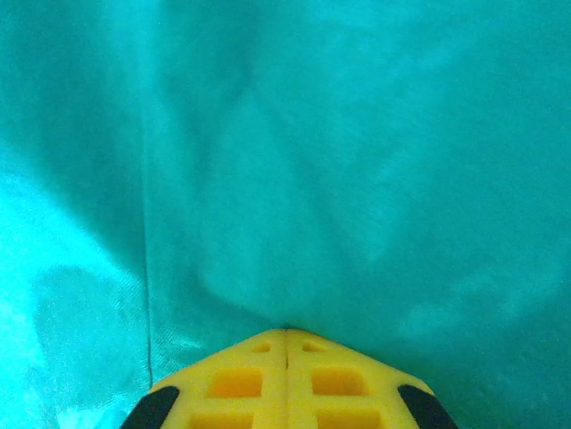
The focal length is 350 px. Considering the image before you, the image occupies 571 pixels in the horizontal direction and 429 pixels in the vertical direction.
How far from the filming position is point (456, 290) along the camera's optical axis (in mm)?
73

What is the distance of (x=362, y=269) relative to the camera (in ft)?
0.262

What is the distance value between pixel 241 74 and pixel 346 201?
0.126 feet

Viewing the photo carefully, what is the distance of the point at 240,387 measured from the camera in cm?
7.2

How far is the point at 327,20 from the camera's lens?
71 millimetres

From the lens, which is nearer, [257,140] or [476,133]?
[476,133]

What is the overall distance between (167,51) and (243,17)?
2.2cm

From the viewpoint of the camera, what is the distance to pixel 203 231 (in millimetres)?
95

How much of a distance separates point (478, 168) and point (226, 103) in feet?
0.188

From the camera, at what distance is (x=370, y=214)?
0.253 feet

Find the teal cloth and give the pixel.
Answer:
(339, 161)

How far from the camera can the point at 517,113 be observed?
0.061m

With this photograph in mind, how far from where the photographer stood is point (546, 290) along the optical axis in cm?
6.5

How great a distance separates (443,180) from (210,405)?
0.059m

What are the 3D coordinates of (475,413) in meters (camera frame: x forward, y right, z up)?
(0.076, 0.042, -0.043)

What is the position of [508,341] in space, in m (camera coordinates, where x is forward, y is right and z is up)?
(0.069, 0.046, -0.025)

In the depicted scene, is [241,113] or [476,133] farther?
[241,113]
